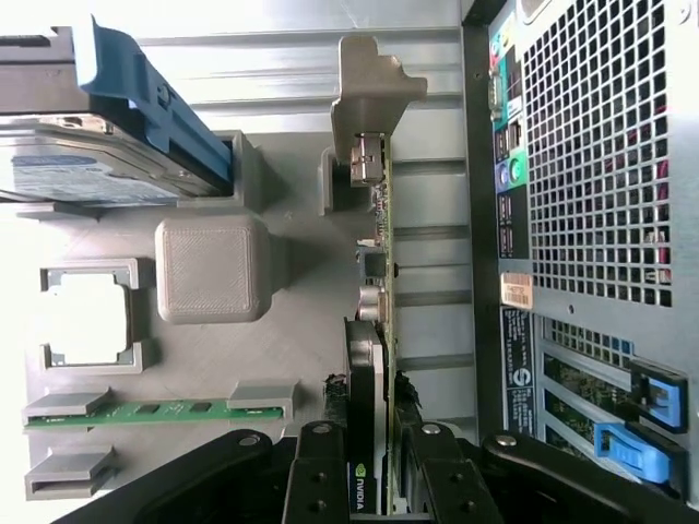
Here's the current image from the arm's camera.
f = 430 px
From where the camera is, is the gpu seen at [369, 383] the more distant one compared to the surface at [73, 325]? no
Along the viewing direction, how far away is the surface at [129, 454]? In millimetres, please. roughly 253 millimetres
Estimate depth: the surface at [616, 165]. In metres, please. roughly 0.143 metres
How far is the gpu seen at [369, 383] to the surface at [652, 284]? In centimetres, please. roughly 9.1 centimetres
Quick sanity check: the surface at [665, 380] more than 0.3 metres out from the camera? no
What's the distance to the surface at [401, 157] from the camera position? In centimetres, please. roughly 26.1 centimetres
